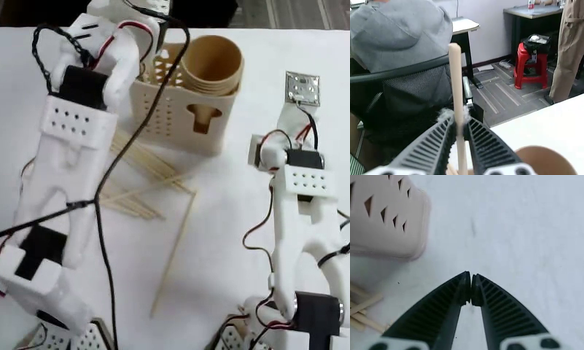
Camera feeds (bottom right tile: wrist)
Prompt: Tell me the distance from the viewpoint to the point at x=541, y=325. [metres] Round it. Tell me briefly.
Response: Somewhere near 0.09m.

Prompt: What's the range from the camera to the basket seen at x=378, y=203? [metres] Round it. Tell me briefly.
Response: Somewhere near 0.13m.

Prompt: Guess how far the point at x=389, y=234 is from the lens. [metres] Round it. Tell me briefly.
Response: Estimated at 0.15m.

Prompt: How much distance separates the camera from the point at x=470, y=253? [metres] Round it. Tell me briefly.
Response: Around 0.21m.

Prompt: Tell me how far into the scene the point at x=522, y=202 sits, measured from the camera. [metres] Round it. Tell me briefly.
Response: I'd say 0.21m.

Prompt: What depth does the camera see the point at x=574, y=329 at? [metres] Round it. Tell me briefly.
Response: The depth is 0.19m.

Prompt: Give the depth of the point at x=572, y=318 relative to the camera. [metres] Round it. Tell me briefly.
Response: About 0.19m from the camera.

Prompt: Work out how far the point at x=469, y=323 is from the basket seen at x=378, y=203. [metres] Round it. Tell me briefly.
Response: About 0.13m.

